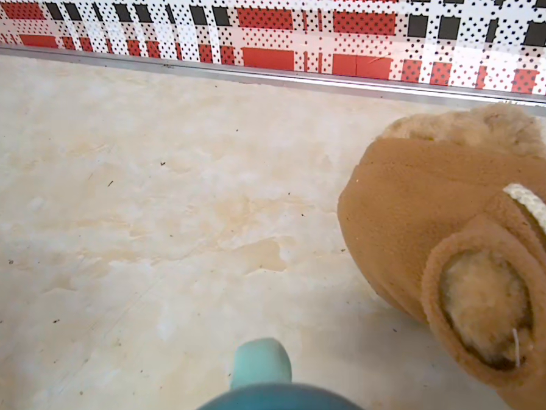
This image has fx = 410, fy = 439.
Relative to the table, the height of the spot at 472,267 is 118 mm.
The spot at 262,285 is 0 mm above the table.
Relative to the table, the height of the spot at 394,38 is 18 mm.
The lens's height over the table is 237 mm.
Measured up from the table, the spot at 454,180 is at 92 mm.
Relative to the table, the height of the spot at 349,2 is 52 mm.
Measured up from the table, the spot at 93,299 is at 0 mm.
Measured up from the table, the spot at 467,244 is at 122 mm.
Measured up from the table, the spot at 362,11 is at 43 mm.
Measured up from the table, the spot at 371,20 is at 35 mm.
